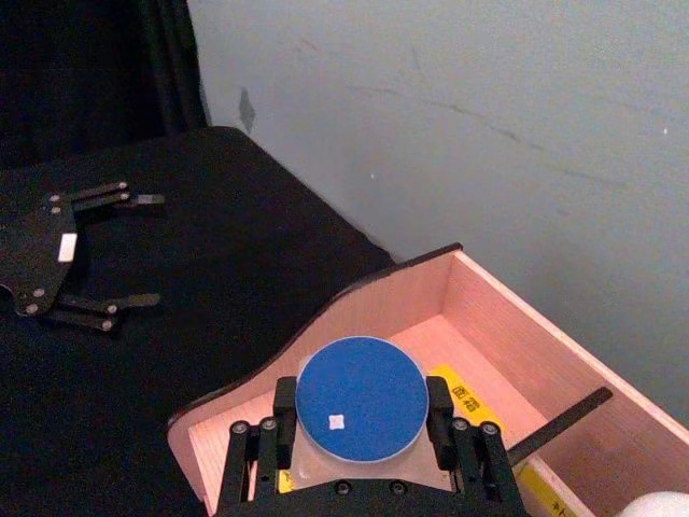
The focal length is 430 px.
quick q: the watermelon frost near x=362, y=401 farther from cam than the surface at x=359, y=189? True or false?
Answer:
False
Along the viewing direction, how far away is the surface at x=124, y=192, in inches?
Answer:
12 inches
Figure out the depth difference between the surface at x=170, y=253 and the closer surface at x=245, y=464
(in inches)
Answer:
14 inches
What's the difference between how far the surface at x=211, y=234 is and how far the surface at x=367, y=102 is from the camera, in inches?
Answer:
4 inches
What's the camera depth reading for the surface at x=108, y=410, in inches?
Answer:
13 inches
What distance is there between the surface at x=245, y=464 and the surface at x=211, y=234, in inches?
Answer:
16 inches
